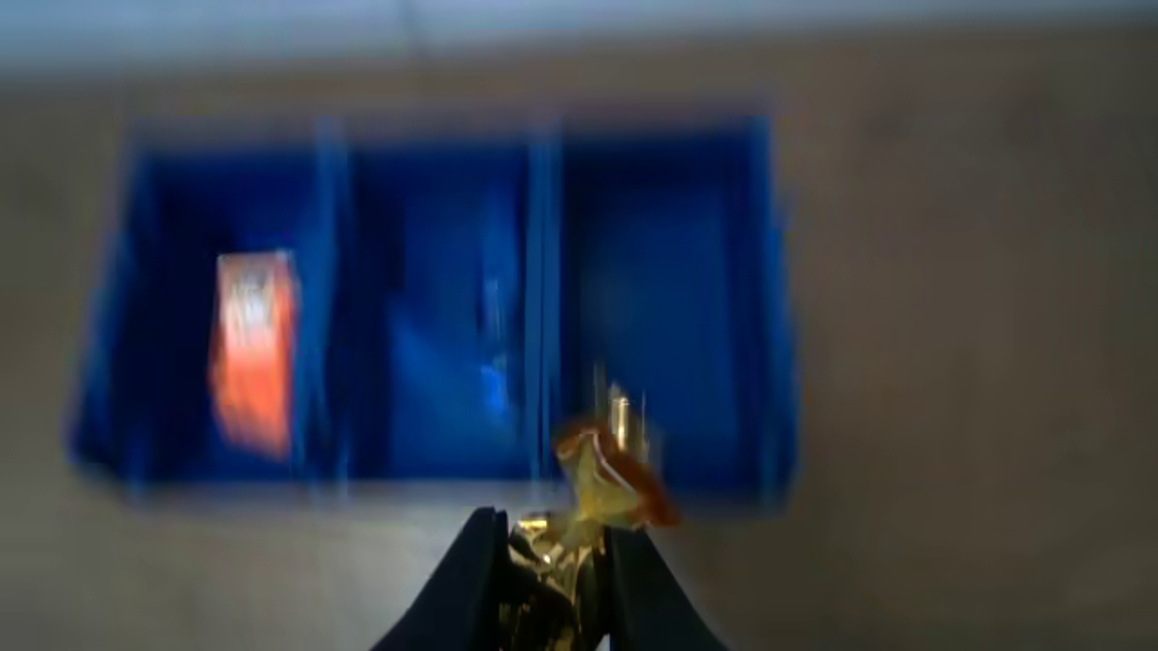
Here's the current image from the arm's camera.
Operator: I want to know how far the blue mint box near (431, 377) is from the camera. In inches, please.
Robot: about 12.3 in
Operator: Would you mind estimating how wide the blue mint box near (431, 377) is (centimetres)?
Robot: about 16.2 cm
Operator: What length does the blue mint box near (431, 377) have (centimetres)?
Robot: about 29.6 cm
